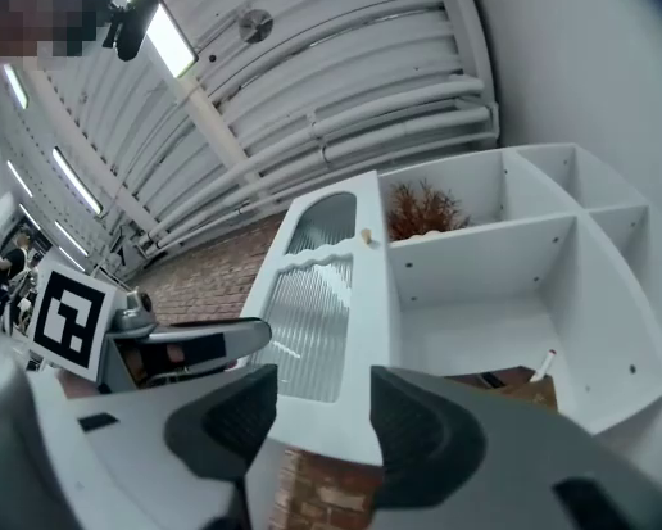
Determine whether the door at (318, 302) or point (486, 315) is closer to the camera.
The door at (318, 302)
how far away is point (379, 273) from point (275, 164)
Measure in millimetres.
1522 mm
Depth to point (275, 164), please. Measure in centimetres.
145.6 cm
